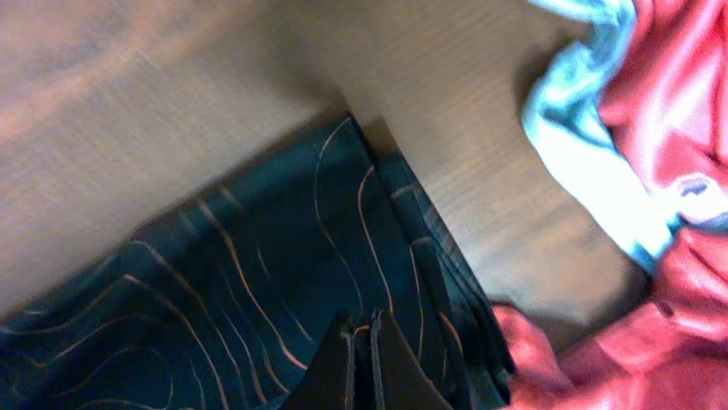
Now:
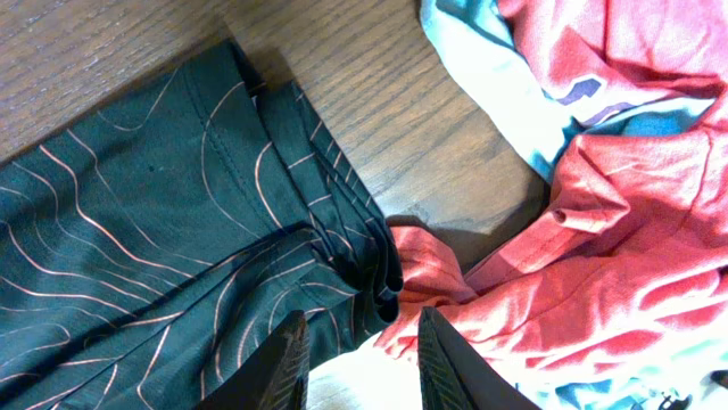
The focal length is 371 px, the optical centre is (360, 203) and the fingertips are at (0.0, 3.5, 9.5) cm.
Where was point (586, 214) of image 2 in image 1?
[697, 311]
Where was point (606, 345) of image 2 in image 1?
out of view
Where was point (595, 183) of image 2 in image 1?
[706, 280]
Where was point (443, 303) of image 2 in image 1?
[538, 388]
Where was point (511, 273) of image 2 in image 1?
[609, 362]
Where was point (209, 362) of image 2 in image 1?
out of view
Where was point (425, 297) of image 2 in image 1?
[523, 383]
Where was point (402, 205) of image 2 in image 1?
[494, 285]
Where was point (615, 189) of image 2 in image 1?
out of view
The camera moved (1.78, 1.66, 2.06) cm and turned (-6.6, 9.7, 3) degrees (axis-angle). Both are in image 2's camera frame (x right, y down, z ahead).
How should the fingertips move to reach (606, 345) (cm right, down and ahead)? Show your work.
In image 1: out of view, so can't triangulate
Estimated depth ≈ 19.1 cm
Right of the camera ≈ 12.9 cm
Down from the camera ≈ 7.4 cm
From the fingertips = (right, down, depth) - fingertips = (12.9, 7.4, 19.1) - (0.0, 3.5, 9.5) = (12.9, 3.9, 9.6) cm
Between the fingers? no
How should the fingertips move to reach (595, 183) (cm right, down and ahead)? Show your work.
In image 1: (706, 280)
Lens distortion: small
Corrected for the turn = (706, 280) rotated by (6.6, -9.7, -3) degrees = (602, 215)
Shift in y = 215 - 183 = 32 px
Pixels from centre = 215 - 203 = 12 px
Depth = (focal length * move down - pixels from centre * move ahead) / shift = (371 * 1.66 - 12 * 2.06) / 32 = (615.86 - 24.72) / 32 = 591.14 / 32 = 18.5 cm
Right of the camera ≈ 11.9 cm
Down from the camera ≈ -1.0 cm
From the fingertips = (right, down, depth) - fingertips = (11.9, -1.0, 18.5) - (0.0, 3.5, 9.5) = (11.9, -4.5, 9.0) cm
Between the fingers? no
